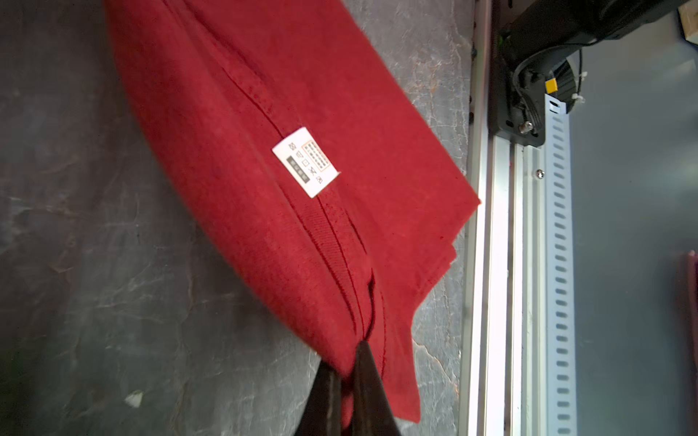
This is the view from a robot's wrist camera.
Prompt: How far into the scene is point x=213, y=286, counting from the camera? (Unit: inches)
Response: 6.4 in

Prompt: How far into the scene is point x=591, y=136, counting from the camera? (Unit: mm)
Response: 311 mm

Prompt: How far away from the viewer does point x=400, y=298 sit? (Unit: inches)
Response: 6.8 in

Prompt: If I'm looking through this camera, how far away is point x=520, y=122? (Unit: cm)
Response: 26.3 cm

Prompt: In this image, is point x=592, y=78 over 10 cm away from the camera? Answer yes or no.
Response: Yes

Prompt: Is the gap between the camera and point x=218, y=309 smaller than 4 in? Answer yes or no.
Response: No

